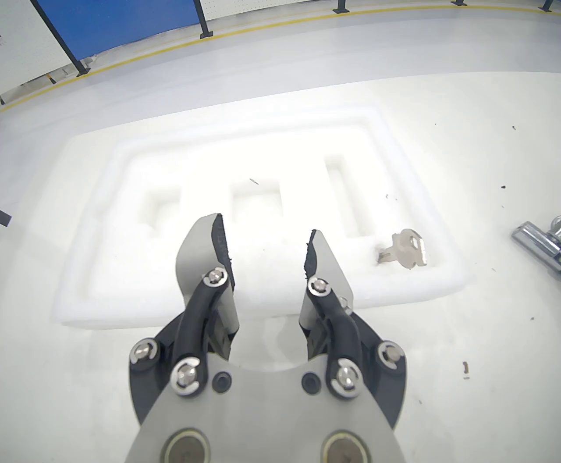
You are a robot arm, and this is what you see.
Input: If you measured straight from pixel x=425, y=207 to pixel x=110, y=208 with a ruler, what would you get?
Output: About 27.8 cm.
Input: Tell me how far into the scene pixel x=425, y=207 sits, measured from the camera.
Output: About 15.9 cm.
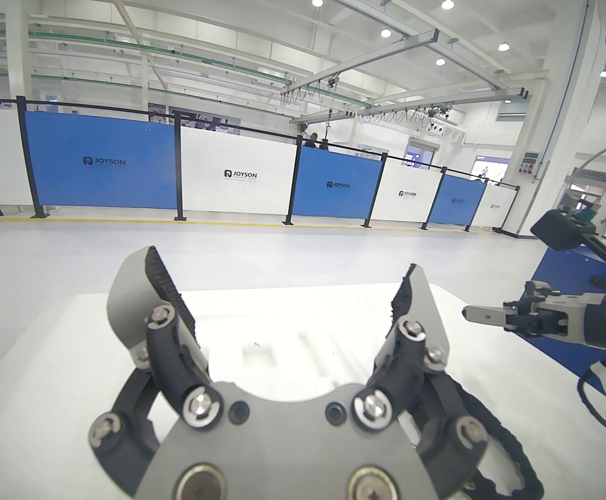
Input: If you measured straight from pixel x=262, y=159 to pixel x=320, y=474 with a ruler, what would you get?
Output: About 293.4 cm.
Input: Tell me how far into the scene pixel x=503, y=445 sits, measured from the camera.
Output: About 26.6 cm.
